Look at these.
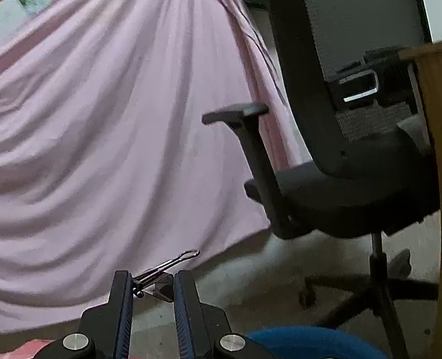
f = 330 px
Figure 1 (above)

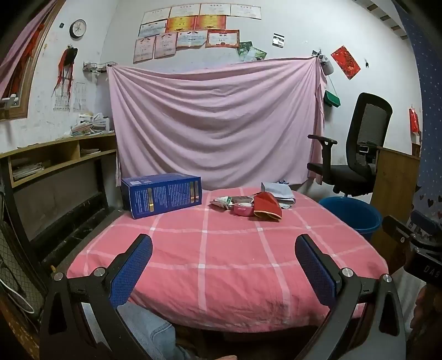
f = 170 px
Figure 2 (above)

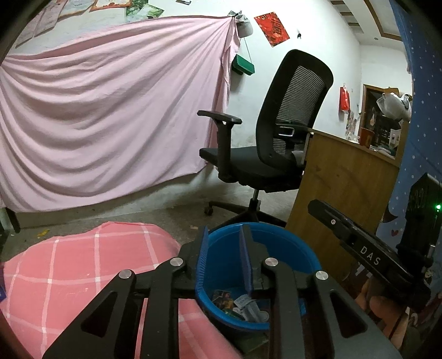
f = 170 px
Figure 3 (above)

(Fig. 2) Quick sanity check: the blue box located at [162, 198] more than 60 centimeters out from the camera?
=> no
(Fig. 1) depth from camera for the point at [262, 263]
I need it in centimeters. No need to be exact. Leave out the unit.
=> 114
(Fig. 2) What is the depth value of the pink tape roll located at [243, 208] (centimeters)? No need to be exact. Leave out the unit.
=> 35
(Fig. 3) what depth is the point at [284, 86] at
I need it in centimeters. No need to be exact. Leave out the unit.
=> 45
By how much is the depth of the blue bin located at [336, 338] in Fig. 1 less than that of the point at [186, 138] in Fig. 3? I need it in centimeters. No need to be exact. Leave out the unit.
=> 73
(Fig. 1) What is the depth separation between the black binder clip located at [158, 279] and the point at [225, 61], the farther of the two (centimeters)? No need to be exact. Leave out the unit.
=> 89
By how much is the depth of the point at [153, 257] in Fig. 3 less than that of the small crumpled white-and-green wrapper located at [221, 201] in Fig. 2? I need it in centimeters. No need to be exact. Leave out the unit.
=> 16
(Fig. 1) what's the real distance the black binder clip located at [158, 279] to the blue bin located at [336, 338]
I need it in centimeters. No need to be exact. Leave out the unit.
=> 24
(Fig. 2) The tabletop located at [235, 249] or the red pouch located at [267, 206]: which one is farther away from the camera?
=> red pouch
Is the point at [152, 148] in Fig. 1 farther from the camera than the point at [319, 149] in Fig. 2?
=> no
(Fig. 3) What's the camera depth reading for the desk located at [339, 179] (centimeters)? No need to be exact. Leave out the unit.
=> 48
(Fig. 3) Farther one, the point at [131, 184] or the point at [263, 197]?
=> point at [263, 197]
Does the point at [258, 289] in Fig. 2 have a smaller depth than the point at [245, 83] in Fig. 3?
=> yes
